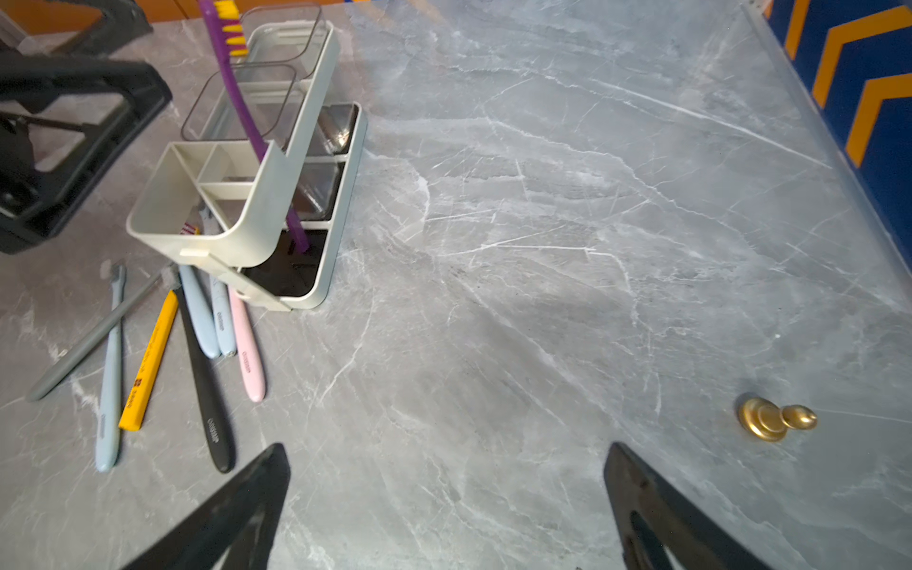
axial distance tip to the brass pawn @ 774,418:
3 inches.
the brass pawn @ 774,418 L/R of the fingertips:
Right.
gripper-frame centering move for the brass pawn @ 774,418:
Right: 8 inches; down: 3 inches.
